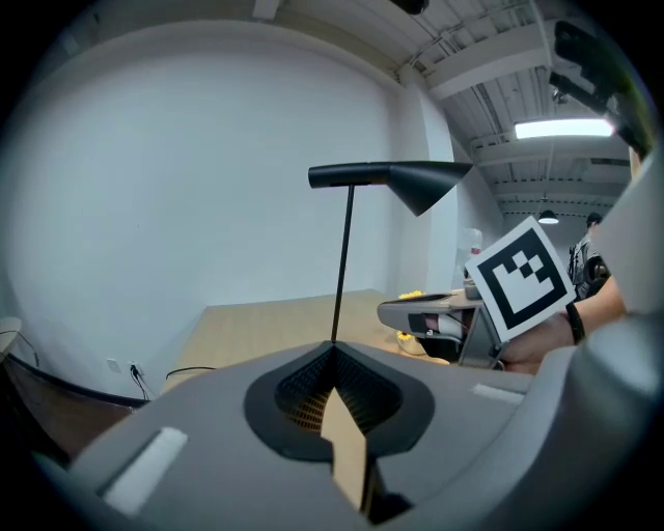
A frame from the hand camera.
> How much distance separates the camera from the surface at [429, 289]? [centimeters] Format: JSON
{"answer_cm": 102.0}
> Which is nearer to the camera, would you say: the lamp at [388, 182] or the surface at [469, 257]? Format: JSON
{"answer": "lamp at [388, 182]"}
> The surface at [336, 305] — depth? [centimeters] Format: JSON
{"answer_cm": 31.4}
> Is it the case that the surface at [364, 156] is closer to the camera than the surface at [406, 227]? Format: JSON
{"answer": true}
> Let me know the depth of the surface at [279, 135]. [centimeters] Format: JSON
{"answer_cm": 65.4}
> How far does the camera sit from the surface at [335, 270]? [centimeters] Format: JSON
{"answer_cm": 91.0}
